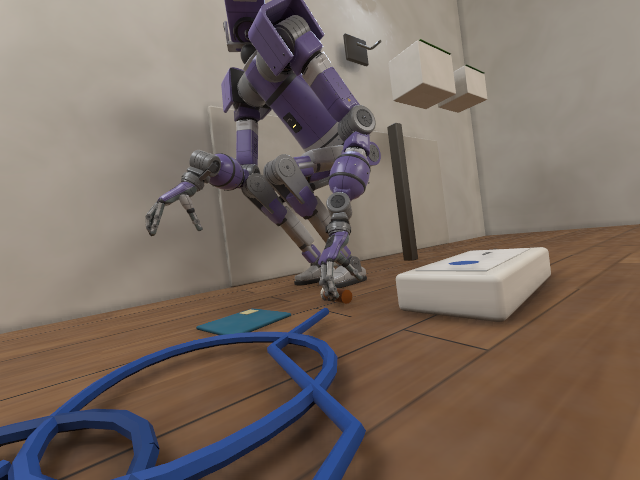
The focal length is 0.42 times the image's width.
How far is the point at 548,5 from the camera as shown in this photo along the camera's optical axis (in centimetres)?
215.3

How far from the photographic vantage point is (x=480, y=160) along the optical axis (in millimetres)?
2673

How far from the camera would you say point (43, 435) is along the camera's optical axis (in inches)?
10.29

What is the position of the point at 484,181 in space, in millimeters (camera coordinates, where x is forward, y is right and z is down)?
(2664, 1550, -551)

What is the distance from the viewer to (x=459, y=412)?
262 mm

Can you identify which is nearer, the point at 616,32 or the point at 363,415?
the point at 363,415

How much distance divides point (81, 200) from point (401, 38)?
7.721 ft

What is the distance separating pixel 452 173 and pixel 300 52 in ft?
6.71

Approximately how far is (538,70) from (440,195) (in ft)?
4.08

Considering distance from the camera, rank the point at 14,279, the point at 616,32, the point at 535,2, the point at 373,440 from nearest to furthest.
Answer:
the point at 373,440 < the point at 14,279 < the point at 616,32 < the point at 535,2

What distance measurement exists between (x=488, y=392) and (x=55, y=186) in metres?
1.37

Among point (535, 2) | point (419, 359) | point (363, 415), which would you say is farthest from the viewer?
point (535, 2)

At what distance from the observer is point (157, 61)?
1.22 meters

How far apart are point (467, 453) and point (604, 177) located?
268.4cm

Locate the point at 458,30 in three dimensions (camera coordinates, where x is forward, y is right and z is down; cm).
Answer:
(267.5, 131.0, -198.2)

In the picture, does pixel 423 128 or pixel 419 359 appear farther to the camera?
pixel 423 128

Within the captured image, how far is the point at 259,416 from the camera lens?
0.967 ft

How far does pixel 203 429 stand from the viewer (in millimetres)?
285

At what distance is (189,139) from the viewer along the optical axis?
1.27 meters

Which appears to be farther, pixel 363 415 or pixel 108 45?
pixel 108 45

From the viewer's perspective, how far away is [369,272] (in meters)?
1.24

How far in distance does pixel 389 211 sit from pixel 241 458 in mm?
1823

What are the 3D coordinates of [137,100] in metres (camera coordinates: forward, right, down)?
(1.165, -0.752, -0.575)
